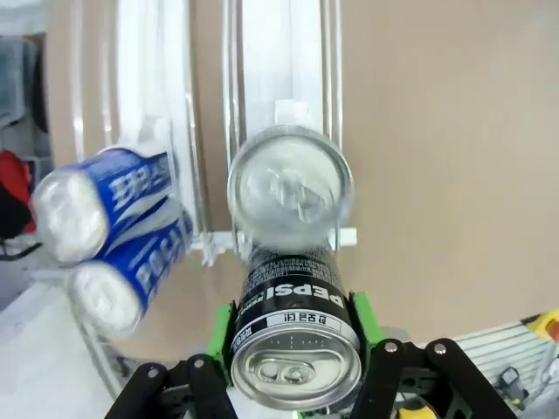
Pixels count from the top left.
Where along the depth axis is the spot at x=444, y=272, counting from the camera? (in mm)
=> It's 319 millimeters away.
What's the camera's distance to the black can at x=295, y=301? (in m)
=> The depth is 0.119 meters.
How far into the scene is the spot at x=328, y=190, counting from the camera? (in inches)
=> The camera is 5.4 inches from the spot at x=328, y=190.
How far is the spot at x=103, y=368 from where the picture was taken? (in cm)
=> 148.0 centimeters or so.
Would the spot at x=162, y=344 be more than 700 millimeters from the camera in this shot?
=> no
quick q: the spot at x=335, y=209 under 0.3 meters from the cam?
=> yes
